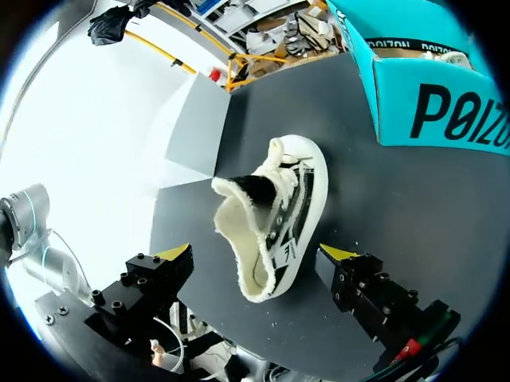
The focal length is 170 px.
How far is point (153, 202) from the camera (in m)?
1.39
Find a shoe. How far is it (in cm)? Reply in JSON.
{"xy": [268, 215], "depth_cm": 17.0}
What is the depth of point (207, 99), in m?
0.41
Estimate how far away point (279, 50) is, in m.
1.44
